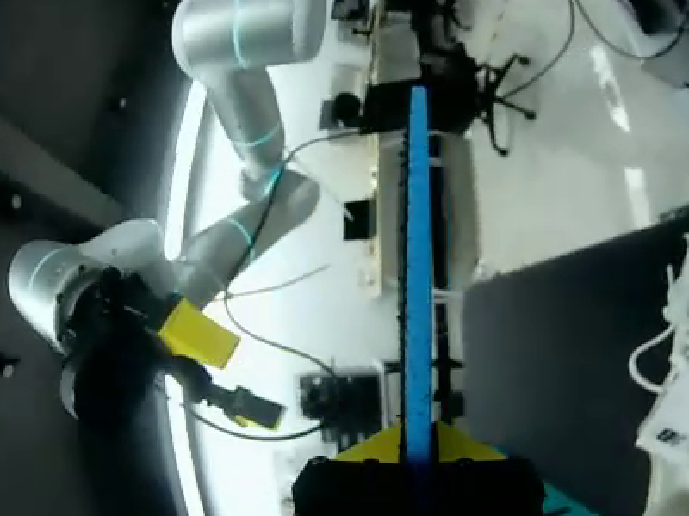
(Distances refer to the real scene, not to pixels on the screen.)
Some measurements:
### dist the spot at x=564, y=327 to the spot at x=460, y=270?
About 2.50m apart.

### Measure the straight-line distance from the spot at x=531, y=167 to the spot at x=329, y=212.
The distance is about 1.82m.

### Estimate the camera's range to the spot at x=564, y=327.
0.48m, roughly.

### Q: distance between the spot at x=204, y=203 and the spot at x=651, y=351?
Somewhere around 3.47m.

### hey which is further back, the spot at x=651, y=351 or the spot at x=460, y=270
The farther one is the spot at x=460, y=270.

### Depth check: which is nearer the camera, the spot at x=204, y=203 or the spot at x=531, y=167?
The spot at x=531, y=167 sits closer.

